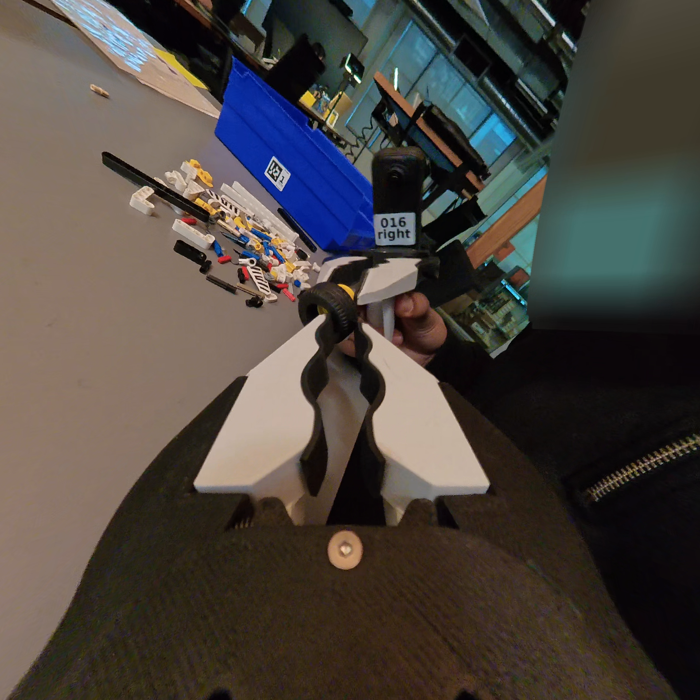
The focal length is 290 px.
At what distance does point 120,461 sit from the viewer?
0.12m

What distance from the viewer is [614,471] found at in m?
0.15

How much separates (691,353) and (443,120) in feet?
5.27

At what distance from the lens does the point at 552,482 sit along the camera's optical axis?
174 mm

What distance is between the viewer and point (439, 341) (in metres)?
0.29

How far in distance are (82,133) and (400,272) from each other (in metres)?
0.30

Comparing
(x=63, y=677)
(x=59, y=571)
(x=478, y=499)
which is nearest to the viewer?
(x=63, y=677)

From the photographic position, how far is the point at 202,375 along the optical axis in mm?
176

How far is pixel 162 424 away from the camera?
14.4 cm

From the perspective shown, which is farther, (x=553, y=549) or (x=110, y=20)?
(x=110, y=20)

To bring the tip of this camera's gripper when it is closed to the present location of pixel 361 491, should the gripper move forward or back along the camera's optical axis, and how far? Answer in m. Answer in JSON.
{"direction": "forward", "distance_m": 0.047}

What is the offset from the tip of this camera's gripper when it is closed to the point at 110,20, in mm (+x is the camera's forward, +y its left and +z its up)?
(338, 400, 535)

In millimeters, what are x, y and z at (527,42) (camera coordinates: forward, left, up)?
(3713, -2243, 3888)

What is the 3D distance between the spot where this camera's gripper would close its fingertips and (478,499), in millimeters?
105

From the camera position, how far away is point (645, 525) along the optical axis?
0.439 ft

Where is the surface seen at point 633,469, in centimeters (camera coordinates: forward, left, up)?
(14.7, -14.2, -6.0)

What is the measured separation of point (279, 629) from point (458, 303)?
4859 mm

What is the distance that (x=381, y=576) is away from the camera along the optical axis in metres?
0.05

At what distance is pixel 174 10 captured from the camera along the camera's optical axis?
5.649 feet

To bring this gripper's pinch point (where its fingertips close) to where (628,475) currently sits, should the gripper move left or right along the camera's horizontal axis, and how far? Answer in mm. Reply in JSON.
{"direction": "right", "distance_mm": 140}

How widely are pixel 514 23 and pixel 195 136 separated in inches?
216.47

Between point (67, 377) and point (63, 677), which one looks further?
point (67, 377)

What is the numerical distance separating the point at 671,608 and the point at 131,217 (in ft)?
1.22

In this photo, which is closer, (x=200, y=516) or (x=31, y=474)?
(x=200, y=516)

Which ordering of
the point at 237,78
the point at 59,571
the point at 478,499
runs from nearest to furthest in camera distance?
the point at 478,499
the point at 59,571
the point at 237,78

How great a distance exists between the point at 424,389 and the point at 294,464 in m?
0.04

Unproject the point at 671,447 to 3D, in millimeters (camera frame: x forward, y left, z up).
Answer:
(141, -154, -47)
